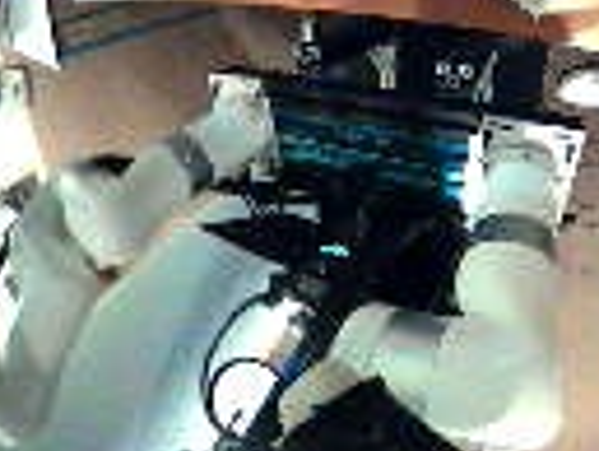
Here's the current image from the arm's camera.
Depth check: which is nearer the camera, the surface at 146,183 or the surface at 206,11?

the surface at 146,183

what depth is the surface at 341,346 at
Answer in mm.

around 267 millimeters

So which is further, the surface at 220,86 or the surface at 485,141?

the surface at 220,86

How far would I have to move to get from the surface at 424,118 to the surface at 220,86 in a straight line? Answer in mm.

around 363 millimeters

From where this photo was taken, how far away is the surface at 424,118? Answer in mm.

around 418 millimeters

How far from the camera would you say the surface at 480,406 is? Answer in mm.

around 200 millimeters

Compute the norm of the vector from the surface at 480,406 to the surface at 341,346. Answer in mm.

around 105 millimeters

